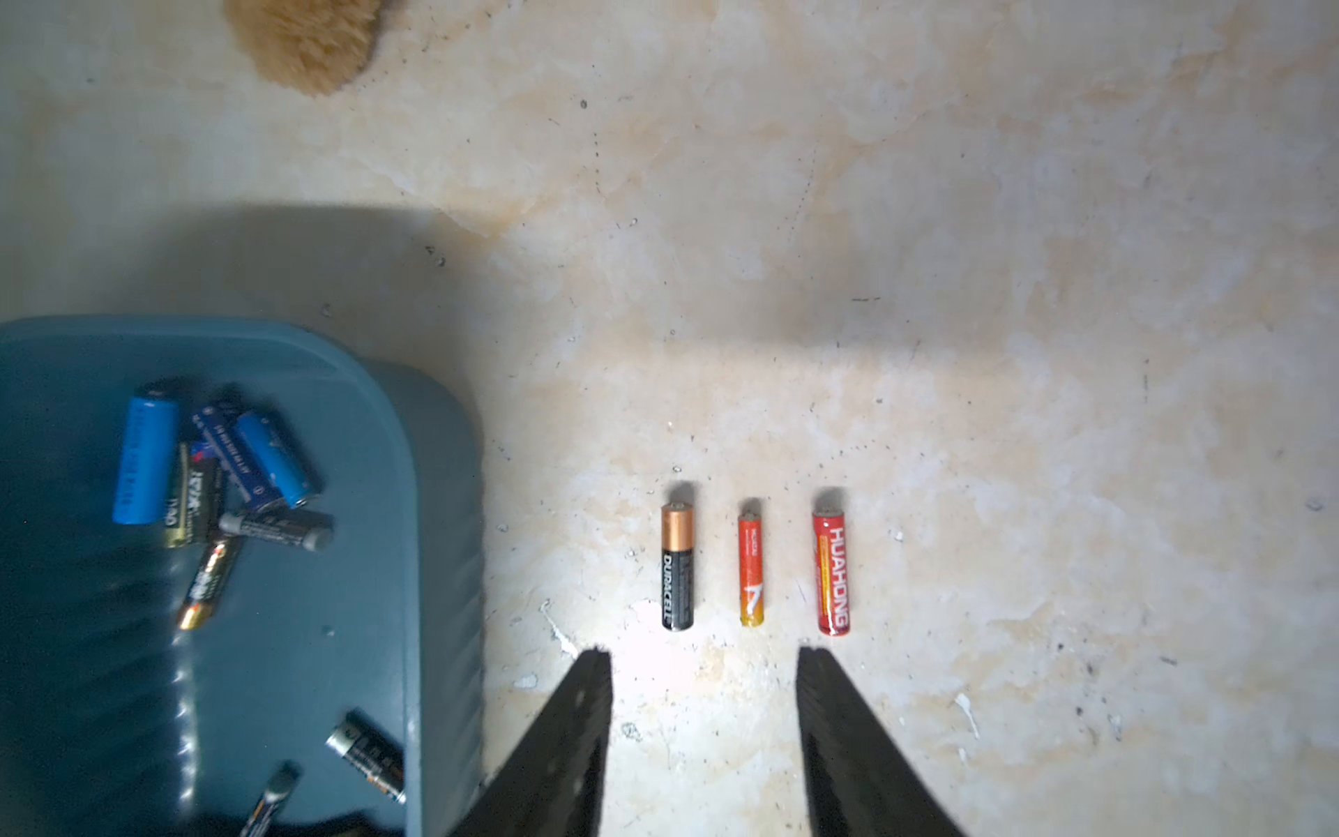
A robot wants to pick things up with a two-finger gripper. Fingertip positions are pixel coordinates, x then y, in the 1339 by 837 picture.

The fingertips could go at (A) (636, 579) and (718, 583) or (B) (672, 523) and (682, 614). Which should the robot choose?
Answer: A

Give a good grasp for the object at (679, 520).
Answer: [[639, 561], [716, 559]]

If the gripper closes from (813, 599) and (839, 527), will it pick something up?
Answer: No

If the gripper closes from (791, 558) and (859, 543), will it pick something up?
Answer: Yes

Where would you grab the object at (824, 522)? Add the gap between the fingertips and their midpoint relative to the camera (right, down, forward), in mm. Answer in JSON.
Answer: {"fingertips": [[787, 569], [866, 564]], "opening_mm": 34, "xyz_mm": [63, 62, 202]}

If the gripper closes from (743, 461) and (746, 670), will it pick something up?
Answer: Yes

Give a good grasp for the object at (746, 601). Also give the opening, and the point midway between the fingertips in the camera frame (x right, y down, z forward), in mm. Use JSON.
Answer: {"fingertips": [[712, 567], [784, 566]], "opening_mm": 31, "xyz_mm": [30, 63, 204]}

